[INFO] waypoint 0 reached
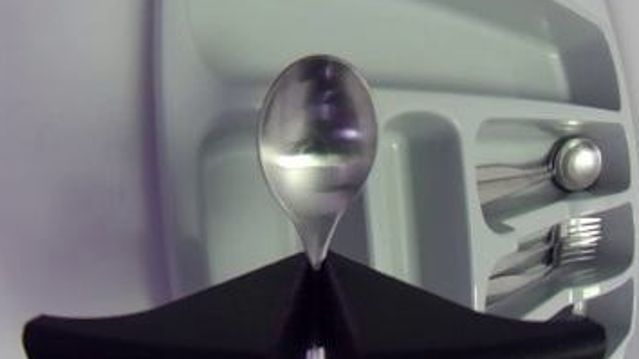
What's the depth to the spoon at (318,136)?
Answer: 3.6 inches
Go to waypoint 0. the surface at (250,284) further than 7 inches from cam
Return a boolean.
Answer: false
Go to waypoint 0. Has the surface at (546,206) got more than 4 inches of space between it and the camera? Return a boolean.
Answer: true
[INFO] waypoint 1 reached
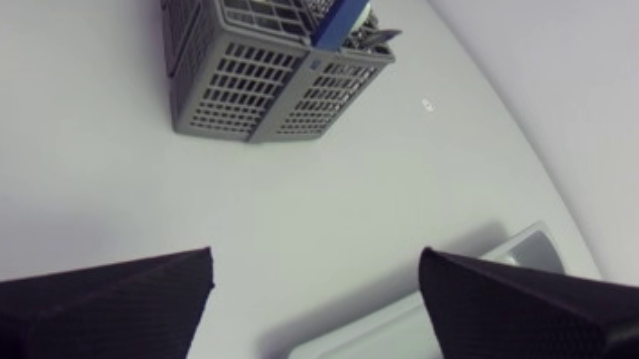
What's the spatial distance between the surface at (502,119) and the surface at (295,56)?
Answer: 20.9 inches
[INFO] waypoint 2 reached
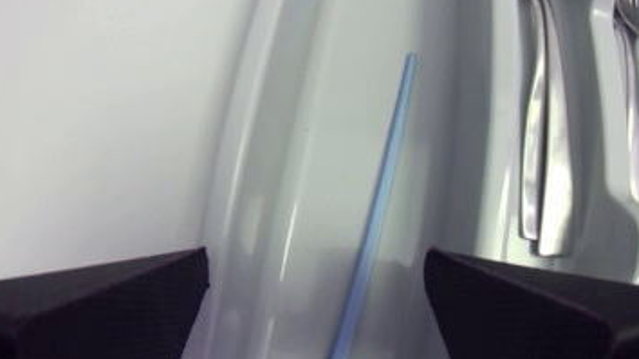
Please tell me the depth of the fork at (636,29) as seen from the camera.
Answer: 6.7 inches
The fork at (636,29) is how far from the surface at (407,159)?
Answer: 6.4 inches
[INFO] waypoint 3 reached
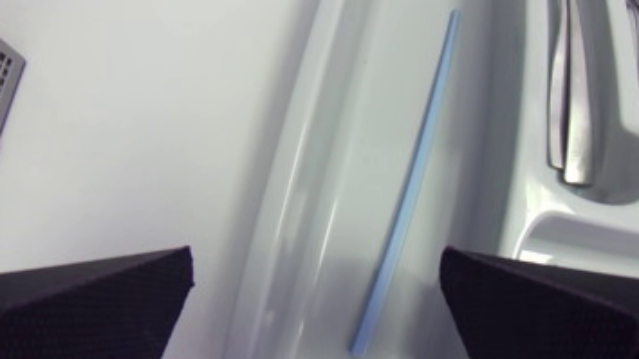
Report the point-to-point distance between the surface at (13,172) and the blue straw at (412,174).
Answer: 9.2 inches
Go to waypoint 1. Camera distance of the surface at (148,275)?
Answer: 2.9 inches
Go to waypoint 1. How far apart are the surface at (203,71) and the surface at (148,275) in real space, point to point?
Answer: 8.4 inches
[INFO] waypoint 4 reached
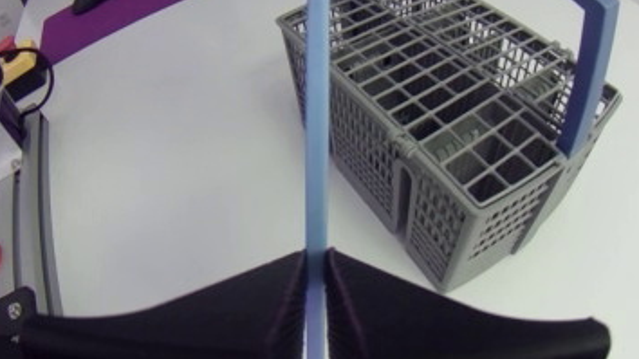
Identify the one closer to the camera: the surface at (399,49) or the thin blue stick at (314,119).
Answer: the thin blue stick at (314,119)
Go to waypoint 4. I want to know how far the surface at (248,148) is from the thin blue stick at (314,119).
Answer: 11.4 inches
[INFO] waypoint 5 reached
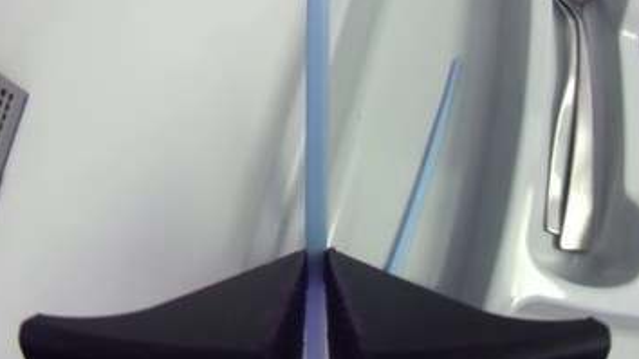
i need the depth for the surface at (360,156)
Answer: 7.5 inches
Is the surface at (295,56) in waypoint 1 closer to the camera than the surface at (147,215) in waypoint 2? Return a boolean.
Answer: false
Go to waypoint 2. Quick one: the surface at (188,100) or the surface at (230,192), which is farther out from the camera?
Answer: the surface at (188,100)
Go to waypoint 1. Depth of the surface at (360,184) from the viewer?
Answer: 15.6 inches
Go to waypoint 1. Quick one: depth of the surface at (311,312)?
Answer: 11.7 inches
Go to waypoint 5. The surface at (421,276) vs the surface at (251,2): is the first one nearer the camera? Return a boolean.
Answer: true
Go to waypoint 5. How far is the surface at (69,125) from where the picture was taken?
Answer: 8.7 inches
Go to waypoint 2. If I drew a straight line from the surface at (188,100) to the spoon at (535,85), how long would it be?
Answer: 6.4 inches
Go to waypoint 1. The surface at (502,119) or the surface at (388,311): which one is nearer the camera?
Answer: the surface at (388,311)
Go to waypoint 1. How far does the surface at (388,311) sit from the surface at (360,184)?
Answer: 5.8 inches
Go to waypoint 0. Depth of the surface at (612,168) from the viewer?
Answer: 11.4 inches
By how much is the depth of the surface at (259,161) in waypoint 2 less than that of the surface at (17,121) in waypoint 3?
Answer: 2.9 inches
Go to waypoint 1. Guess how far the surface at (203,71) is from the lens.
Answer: 10.3 inches
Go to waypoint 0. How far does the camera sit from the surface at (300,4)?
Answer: 7.3 inches
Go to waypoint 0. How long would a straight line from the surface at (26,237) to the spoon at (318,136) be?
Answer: 4.5 inches
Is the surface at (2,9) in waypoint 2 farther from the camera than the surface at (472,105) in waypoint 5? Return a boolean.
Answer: true
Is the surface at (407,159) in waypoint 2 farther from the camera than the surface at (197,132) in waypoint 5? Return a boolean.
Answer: false
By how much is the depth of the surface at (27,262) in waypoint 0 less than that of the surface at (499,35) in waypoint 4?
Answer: 5.4 inches
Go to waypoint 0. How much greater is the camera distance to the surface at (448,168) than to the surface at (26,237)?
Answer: 2.2 inches
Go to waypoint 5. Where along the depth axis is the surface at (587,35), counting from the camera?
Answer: 7.3 inches
